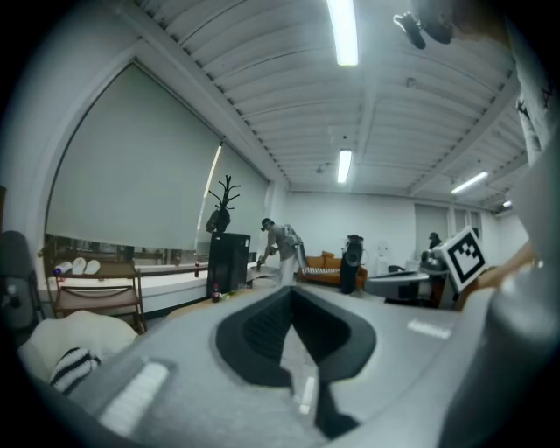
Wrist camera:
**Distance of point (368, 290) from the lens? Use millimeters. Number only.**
181

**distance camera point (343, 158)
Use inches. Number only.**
76.5

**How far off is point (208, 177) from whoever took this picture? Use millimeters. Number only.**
1724

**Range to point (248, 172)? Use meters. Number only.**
2.575

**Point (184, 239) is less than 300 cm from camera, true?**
Yes.

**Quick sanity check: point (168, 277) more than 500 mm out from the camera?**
Yes.

